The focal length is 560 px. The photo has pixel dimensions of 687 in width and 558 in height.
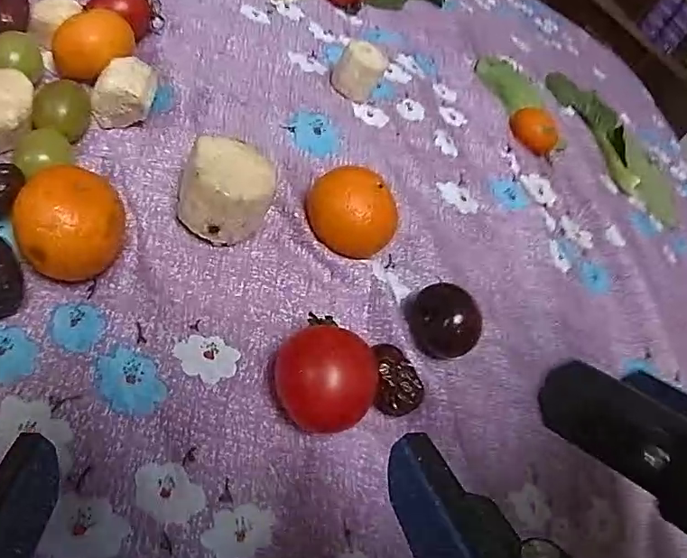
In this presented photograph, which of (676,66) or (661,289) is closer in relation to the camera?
(661,289)

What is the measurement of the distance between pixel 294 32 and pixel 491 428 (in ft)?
0.819

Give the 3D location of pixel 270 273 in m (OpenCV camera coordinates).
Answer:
(-0.026, -0.002, 0.200)

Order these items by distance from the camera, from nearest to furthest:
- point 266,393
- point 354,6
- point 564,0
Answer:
point 266,393
point 354,6
point 564,0

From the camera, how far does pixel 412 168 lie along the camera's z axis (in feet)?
0.930

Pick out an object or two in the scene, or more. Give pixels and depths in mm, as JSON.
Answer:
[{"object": "red tomato", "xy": [325, 378], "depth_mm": 160}, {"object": "wrinkled date", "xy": [400, 383], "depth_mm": 185}, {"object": "dark plum", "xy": [445, 320], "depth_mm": 207}]

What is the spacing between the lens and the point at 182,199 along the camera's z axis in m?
0.188

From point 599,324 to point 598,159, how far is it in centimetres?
21.4

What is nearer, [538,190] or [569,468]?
[569,468]

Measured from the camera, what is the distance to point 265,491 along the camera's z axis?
6.10 inches

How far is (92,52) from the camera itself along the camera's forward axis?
0.657 ft

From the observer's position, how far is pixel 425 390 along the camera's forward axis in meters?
0.202

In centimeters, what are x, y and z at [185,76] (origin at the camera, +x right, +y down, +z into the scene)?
(-7.0, -9.5, 23.8)

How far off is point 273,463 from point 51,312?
83mm

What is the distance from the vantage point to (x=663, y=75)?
1.390 metres

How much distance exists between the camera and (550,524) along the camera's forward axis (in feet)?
0.658

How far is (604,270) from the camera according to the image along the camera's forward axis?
1.067 feet

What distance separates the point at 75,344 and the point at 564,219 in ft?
0.969
